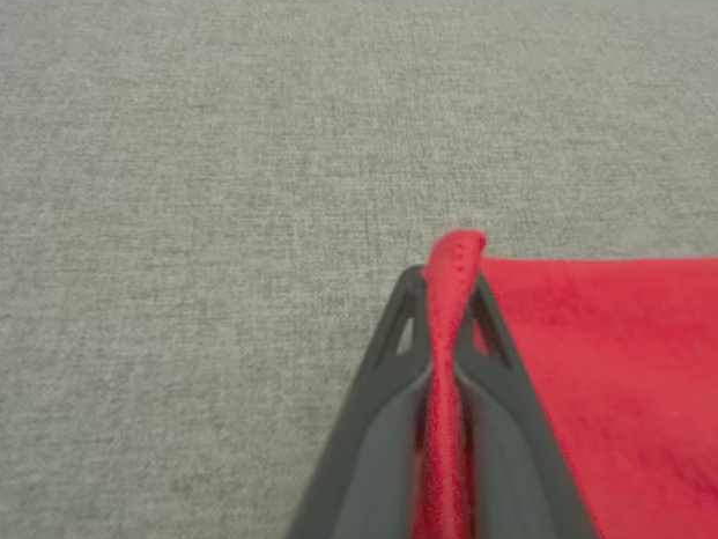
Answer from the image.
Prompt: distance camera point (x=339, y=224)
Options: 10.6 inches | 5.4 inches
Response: 5.4 inches

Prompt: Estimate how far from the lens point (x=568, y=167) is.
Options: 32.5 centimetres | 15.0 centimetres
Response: 15.0 centimetres

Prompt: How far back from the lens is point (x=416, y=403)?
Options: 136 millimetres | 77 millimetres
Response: 77 millimetres

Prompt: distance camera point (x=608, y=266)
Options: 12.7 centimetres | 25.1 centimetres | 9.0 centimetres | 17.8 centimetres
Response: 12.7 centimetres

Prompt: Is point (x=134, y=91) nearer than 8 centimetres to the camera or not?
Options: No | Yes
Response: No

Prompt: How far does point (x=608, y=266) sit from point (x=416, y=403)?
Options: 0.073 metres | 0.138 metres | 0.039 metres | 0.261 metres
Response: 0.073 metres

